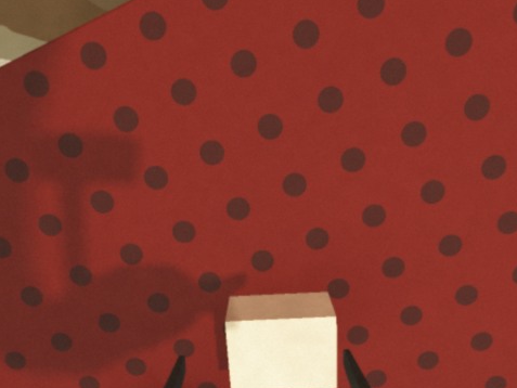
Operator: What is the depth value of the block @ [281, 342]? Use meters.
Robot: 0.268 m
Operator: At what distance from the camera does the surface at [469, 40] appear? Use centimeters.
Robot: 26.1 cm
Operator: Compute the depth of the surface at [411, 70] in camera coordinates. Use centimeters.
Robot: 26.5 cm
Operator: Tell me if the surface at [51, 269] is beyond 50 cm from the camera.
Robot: no
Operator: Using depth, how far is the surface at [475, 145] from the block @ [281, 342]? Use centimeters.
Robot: 19.0 cm
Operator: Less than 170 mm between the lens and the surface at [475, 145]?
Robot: no
